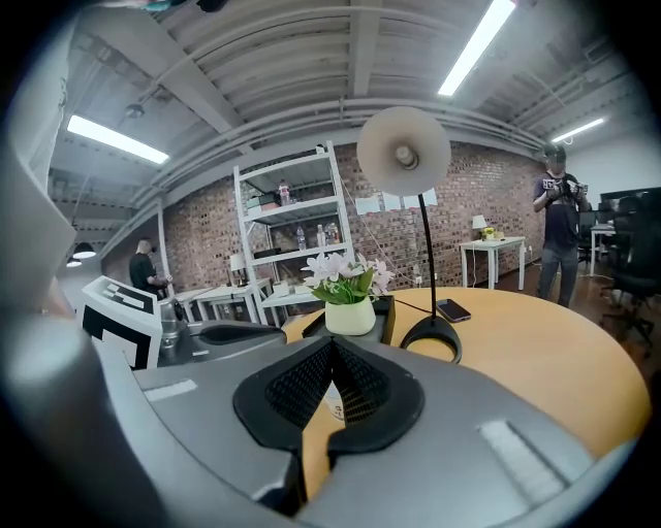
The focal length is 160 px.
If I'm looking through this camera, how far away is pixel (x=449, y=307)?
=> 43.0 cm
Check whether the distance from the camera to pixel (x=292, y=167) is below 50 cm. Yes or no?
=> no
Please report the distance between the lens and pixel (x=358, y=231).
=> 188.3 cm
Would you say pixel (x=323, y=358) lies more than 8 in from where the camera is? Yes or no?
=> no
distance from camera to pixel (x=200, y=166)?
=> 174.1 cm
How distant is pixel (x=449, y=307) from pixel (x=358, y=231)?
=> 154.1 cm
